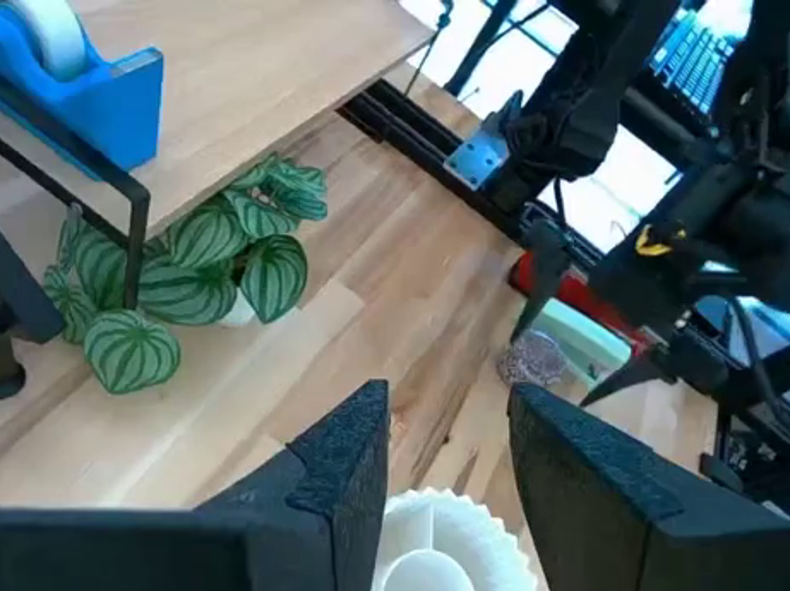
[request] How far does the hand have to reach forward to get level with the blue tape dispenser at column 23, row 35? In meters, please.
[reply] 0.189
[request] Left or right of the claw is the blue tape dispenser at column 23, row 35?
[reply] left
